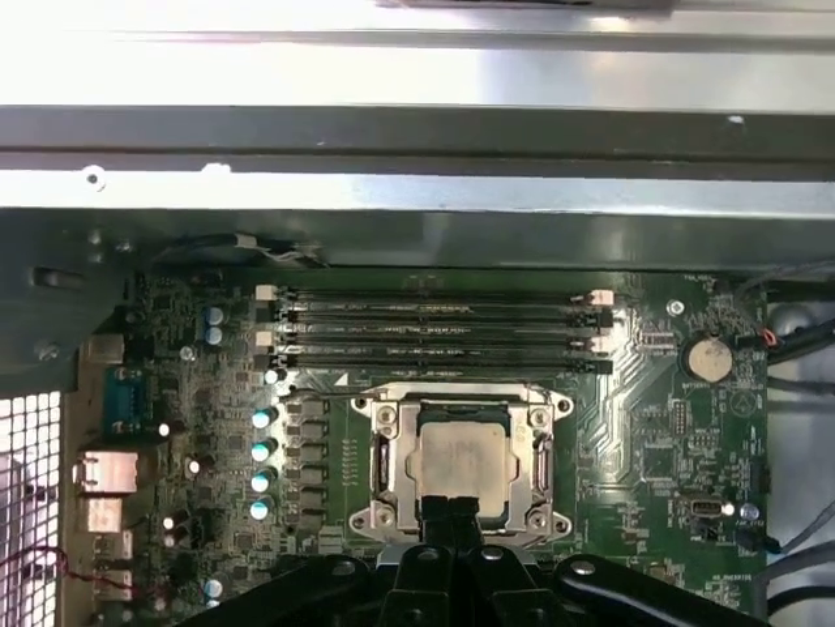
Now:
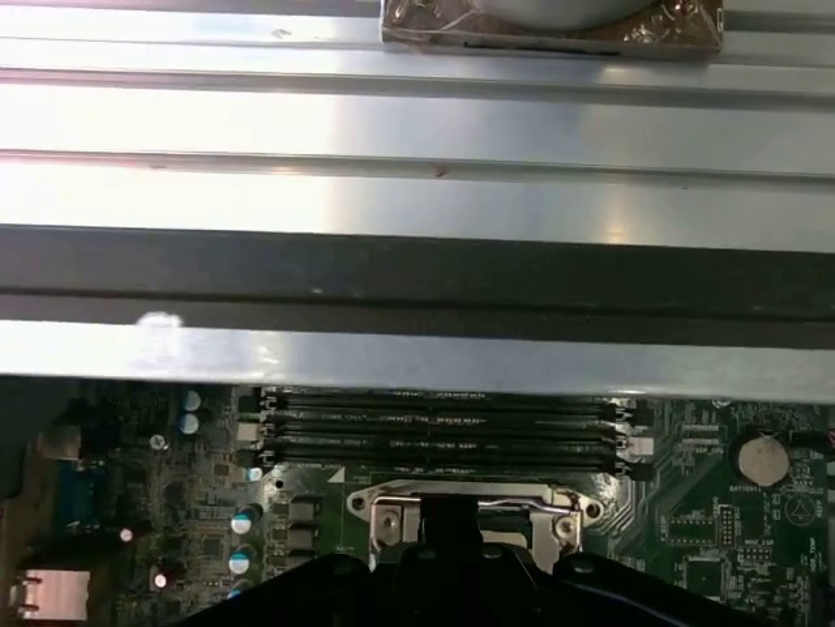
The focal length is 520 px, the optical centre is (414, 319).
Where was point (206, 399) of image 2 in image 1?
[228, 315]
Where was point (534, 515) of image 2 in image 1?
[511, 408]
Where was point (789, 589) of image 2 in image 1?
[732, 470]
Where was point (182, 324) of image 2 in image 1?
[233, 170]
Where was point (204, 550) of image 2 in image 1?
[229, 445]
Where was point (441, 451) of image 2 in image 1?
[432, 357]
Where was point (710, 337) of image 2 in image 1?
[588, 172]
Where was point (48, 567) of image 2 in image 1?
[103, 450]
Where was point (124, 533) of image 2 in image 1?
[162, 428]
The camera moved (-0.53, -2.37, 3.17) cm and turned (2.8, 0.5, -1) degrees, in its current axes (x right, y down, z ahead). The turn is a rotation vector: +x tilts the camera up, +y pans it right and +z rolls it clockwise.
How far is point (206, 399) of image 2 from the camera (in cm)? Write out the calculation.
Match in image 1: (228, 315)
Lens distortion: small
Corrected for the turn = (228, 315) rotated by (-2.8, -0.5, 1) degrees = (223, 337)
Disparity in y = 337 − 399 = -62 px
Pixels from centre = 337 − 319 = 18 px
Depth = (focal length × move down − pixels from centre × move ahead) ÷ disparity = (520 × (-2.37) − 18 × 3.17) ÷ (-62) = (-1232.4 − 57.06) ÷ (-62) = -1289.46 ÷ (-62) = 20.8 cm
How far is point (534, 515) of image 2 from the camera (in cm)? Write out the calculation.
Match in image 1: (511, 408)
Lens distortion: small
Corrected for the turn = (511, 408) rotated by (-2.8, -0.5, 1) degrees = (505, 436)
Disparity in y = 436 − 515 = -79 px
Pixels from centre = 436 − 319 = 117 px
Depth = (focal length × move down − pixels from centre × move ahead) ÷ disparity = (520 × (-2.37) − 117 × 3.17) ÷ (-79) = (-1232.4 − 370.89) ÷ (-79) = -1603.29 ÷ (-79) = 20.3 cm
